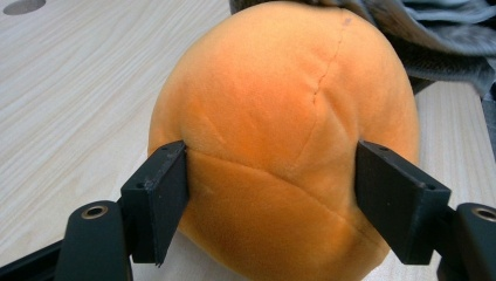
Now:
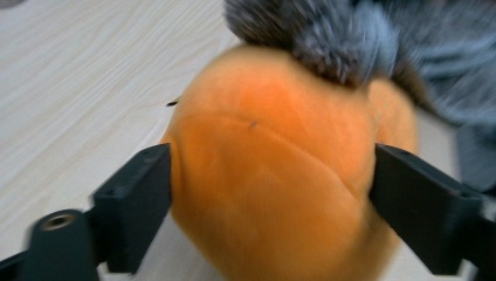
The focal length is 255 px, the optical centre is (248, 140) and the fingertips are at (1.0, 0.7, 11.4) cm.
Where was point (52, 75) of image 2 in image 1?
[73, 68]
